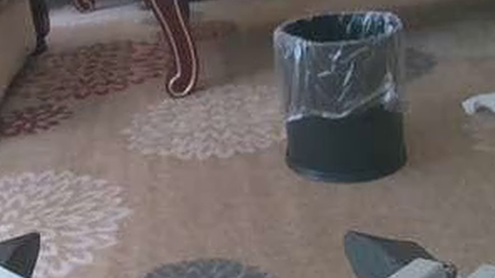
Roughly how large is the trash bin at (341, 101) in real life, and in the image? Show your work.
True size ~ 33.3 cm
Edges: (337, 14), (345, 182)
Apparent size = sqrt((345 - 337)**2 + (182 - 14)**2) = 168 px
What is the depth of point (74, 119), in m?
1.701
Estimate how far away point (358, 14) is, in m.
1.274
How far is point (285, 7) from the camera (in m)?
2.534
